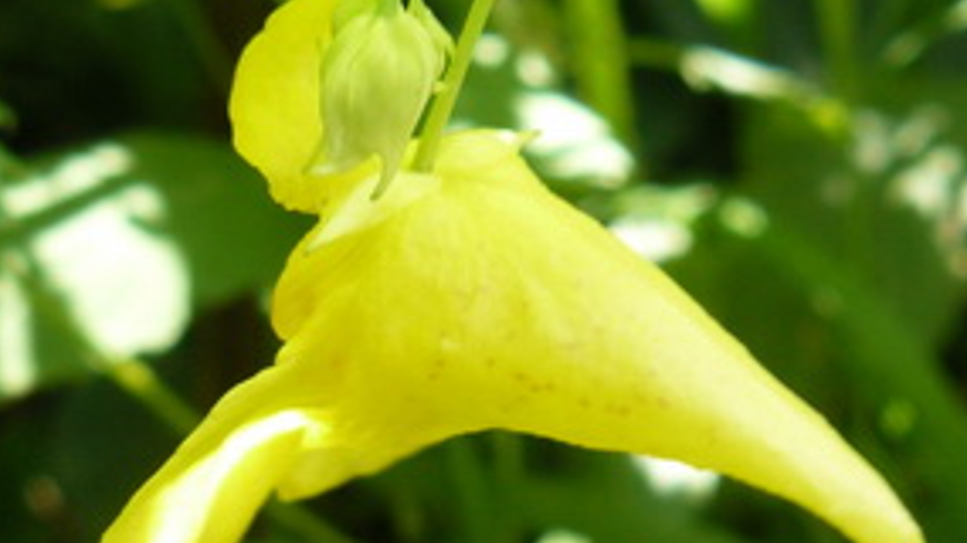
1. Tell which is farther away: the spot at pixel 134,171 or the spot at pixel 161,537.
The spot at pixel 134,171 is the farther one.
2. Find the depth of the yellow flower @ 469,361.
About 0.156 metres from the camera.
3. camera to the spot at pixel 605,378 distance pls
I'd estimate 0.154 metres.
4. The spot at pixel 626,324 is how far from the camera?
0.155 metres, roughly.
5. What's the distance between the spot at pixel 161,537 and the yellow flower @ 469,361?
My estimate is 0.015 metres.
